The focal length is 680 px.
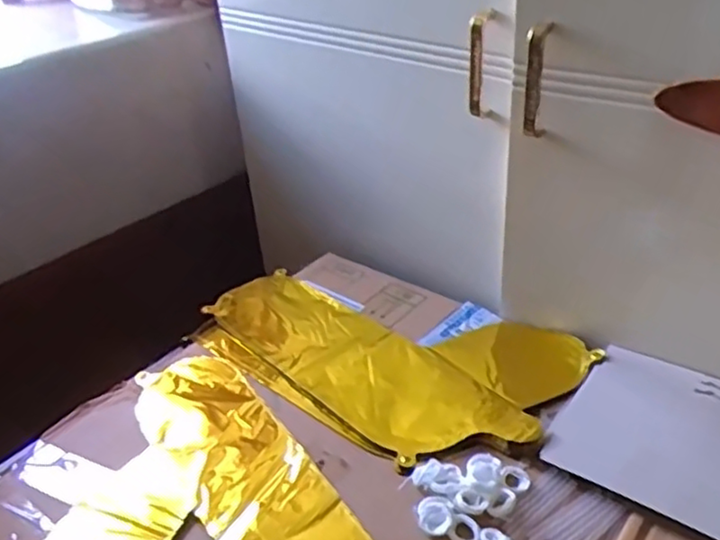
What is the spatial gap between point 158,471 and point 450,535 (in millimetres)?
271

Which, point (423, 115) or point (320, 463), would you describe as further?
point (423, 115)

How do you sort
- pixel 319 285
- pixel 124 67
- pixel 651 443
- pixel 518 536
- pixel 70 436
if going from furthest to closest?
1. pixel 124 67
2. pixel 319 285
3. pixel 70 436
4. pixel 651 443
5. pixel 518 536

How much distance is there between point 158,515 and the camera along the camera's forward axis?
613 mm

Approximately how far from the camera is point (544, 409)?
640mm

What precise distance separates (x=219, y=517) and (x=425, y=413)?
20.9cm

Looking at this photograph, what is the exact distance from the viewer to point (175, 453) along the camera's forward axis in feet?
2.030

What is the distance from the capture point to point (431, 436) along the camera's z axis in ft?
2.024

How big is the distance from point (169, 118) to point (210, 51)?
0.472 ft

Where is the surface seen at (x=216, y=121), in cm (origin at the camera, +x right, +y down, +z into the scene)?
(-28.8, -29.9, 135.6)

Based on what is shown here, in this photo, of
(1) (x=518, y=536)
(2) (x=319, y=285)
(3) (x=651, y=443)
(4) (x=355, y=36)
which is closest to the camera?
(1) (x=518, y=536)

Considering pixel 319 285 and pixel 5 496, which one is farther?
pixel 319 285

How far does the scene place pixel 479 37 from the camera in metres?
0.651

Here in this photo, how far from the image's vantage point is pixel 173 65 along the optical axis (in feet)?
3.859

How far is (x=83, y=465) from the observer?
0.629m

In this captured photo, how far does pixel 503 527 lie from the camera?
0.533 m

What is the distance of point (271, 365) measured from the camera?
725 mm

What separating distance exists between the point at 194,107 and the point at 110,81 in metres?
0.242

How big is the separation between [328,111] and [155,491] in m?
0.818

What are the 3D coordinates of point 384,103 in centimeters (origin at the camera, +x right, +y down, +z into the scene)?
(4.9, -32.8, 132.5)

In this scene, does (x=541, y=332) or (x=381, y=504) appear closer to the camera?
(x=381, y=504)

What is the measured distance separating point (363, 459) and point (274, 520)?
0.098 metres

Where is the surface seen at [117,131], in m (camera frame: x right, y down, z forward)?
(-0.409, -0.233, 1.138)
